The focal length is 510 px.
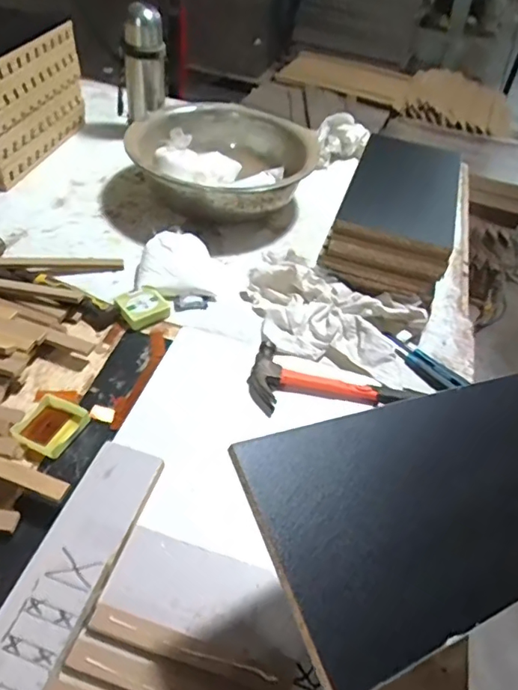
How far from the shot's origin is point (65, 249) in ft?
2.907

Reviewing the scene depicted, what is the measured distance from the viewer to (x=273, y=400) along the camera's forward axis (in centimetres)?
65.3

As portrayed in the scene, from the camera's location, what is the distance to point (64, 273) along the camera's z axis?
82.2cm

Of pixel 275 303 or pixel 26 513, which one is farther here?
pixel 275 303

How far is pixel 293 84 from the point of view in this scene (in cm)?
197.6

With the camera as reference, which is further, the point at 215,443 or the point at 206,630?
the point at 215,443

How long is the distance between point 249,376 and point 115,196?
53.3 cm

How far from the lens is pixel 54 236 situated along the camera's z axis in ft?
3.013

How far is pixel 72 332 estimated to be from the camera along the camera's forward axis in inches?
29.19

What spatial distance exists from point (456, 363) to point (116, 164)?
0.756 m

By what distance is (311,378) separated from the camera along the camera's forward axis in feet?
2.243

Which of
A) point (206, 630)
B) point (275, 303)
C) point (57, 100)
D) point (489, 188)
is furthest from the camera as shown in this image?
point (489, 188)

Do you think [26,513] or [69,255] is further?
[69,255]

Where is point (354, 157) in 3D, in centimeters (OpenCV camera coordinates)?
(22.0, -43.3, 118.6)

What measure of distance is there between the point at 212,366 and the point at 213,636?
1.160 ft

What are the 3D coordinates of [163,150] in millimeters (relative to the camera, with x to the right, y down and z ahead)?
(-179, -364, 962)

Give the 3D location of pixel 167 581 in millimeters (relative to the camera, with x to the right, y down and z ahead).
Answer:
(-87, 225, 489)

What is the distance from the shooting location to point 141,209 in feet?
3.373

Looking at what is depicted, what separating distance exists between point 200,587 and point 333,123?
99.5 cm

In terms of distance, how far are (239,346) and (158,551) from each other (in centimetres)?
31.9

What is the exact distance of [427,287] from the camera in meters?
0.818

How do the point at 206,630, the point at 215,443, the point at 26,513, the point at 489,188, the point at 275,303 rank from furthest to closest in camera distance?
the point at 489,188, the point at 275,303, the point at 215,443, the point at 26,513, the point at 206,630
